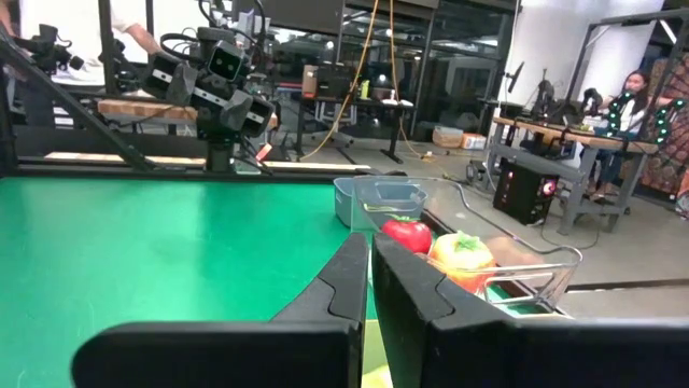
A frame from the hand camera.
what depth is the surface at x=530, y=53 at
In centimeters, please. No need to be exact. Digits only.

469

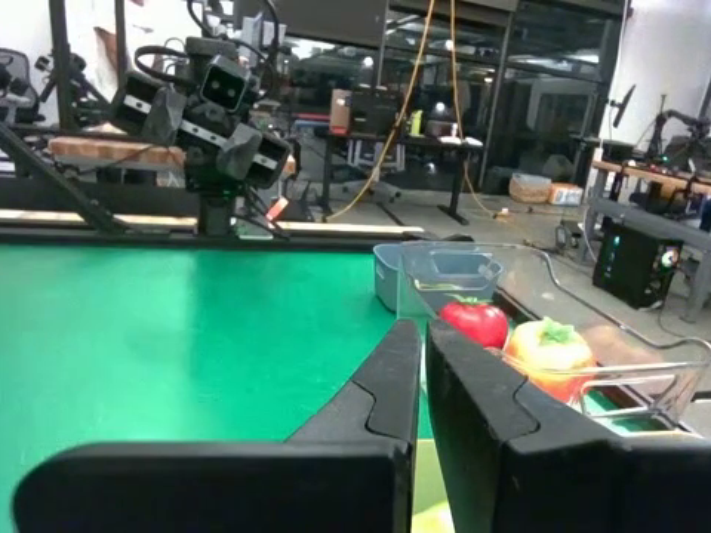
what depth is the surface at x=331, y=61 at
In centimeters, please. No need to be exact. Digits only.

381

